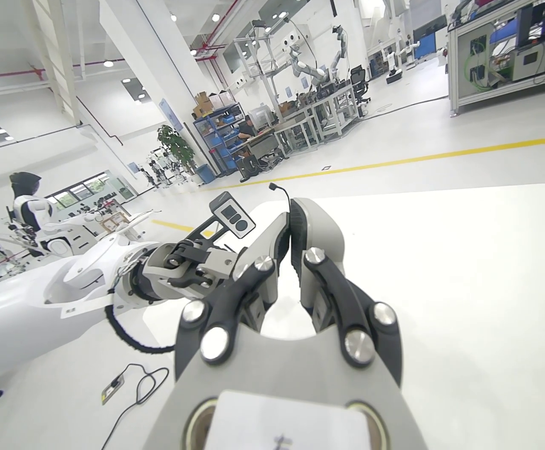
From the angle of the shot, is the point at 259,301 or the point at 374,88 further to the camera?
the point at 374,88

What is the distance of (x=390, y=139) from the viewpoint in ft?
9.049

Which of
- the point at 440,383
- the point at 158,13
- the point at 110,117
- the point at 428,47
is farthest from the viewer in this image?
the point at 110,117

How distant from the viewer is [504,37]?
2.027 metres

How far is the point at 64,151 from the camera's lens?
206.38 inches

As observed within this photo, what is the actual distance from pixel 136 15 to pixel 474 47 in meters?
5.401

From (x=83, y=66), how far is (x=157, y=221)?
5.035 metres

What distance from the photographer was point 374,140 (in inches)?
117.75

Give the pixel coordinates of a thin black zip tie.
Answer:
[273, 186]

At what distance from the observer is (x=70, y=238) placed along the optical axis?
2.096 meters

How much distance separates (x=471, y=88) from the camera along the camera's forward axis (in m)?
2.333

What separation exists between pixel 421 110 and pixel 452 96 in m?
0.850

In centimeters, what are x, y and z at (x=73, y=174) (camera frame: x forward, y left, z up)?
(532.7, 604.3, 102.3)

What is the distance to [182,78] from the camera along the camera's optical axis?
13.181ft

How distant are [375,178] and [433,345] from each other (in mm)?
2034

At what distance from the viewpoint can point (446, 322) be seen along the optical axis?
0.256 meters

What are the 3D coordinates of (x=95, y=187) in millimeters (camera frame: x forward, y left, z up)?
(5521, 5628, 664)

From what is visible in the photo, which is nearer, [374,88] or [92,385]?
[92,385]
